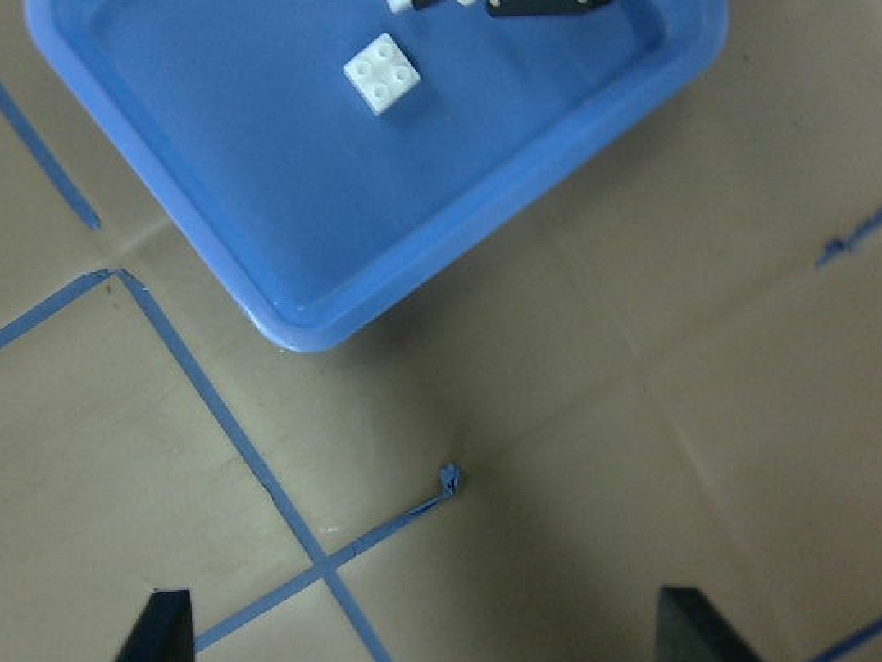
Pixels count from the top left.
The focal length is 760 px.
Operator: if the hand moves 50 centimetres straight ahead, does it still fall short of the block at pixel (382, 74)
Robot: No
Operator: Camera frame question: should the TCP go up or down to point at the block at pixel (382, 74)?
Robot: Up
